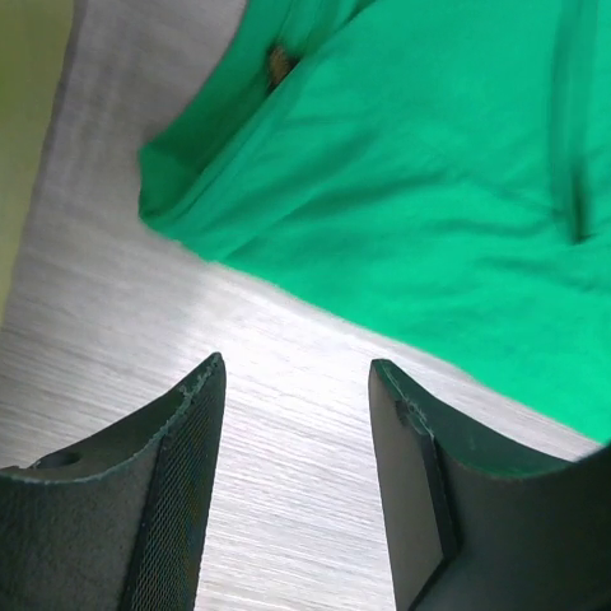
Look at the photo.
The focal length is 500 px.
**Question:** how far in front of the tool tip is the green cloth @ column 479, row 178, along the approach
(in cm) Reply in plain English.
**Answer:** The forward offset of the green cloth @ column 479, row 178 from the gripper's fingertips along the tool axis is 10.8 cm.

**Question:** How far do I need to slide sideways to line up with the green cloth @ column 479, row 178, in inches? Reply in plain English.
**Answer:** The horizontal offset in the image from the tool tip to the green cloth @ column 479, row 178 is 3.2 in to the right.

